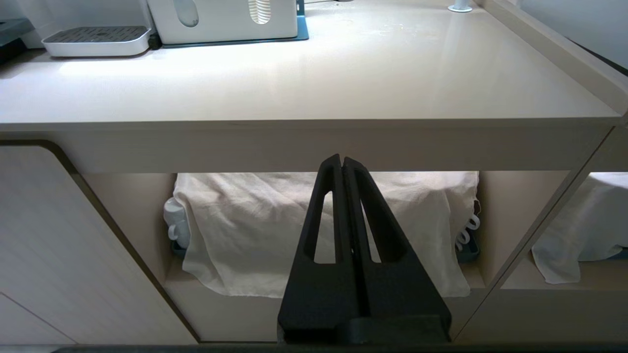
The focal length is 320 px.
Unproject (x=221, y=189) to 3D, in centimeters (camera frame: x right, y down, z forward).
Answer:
(-22.6, 2.4, 78.7)

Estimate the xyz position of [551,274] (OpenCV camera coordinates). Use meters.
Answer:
(0.602, 0.239, 0.802)

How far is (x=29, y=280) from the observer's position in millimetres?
794

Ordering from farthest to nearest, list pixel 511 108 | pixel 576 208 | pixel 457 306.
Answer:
1. pixel 457 306
2. pixel 576 208
3. pixel 511 108

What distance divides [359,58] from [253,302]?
646 mm

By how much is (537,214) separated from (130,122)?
706 mm

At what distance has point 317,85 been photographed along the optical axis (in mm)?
511

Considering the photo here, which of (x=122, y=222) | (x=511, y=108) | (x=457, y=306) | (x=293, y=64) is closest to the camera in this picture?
(x=511, y=108)

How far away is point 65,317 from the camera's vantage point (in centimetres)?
94.5

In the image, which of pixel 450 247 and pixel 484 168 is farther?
pixel 450 247

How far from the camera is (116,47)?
0.604m

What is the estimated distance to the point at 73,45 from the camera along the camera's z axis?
1.974ft

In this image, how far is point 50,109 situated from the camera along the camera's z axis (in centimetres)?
47.8

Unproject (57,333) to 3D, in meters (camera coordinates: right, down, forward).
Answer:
(-0.832, 0.497, 1.036)

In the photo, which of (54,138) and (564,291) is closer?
(54,138)

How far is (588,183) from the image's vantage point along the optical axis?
28.01 inches

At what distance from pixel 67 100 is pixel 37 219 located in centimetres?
27.3

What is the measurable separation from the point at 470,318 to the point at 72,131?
1021 millimetres

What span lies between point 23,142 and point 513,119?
71.0cm

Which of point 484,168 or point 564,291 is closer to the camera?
point 484,168

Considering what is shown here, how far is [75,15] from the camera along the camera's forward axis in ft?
2.151

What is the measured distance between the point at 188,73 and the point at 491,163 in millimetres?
518

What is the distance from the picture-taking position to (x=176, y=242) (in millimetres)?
846
